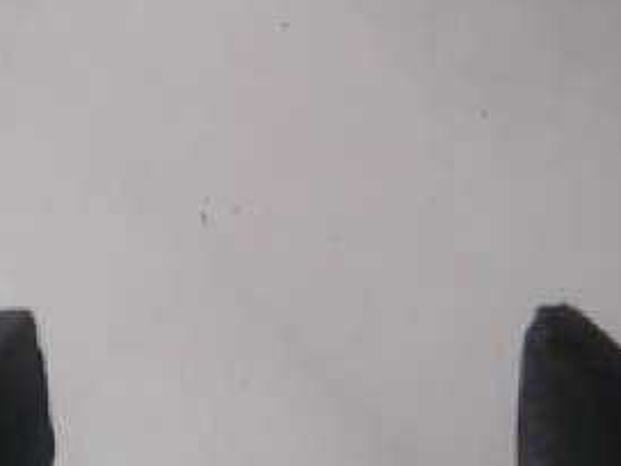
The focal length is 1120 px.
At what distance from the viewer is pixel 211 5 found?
0.273m

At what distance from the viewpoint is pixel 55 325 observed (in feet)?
0.940

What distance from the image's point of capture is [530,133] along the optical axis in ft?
0.908

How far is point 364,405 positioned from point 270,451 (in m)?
0.026

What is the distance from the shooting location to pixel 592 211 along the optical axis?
27.9cm

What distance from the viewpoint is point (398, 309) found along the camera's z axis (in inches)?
11.19

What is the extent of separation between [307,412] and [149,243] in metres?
0.058

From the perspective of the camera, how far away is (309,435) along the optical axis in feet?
0.949

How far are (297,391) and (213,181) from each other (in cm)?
5.6

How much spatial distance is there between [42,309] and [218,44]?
8.0 cm

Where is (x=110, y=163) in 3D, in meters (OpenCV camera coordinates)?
(-0.050, -0.017, 0.280)

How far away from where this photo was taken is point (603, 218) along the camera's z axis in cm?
27.9

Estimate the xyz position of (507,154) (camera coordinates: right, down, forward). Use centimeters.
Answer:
(4.8, -1.9, 27.8)

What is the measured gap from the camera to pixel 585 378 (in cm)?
10.4

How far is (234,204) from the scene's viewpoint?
281 mm

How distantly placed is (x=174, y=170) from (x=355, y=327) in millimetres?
60

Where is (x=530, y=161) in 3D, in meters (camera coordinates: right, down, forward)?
(0.054, -0.018, 0.278)

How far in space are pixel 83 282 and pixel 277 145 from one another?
0.060m
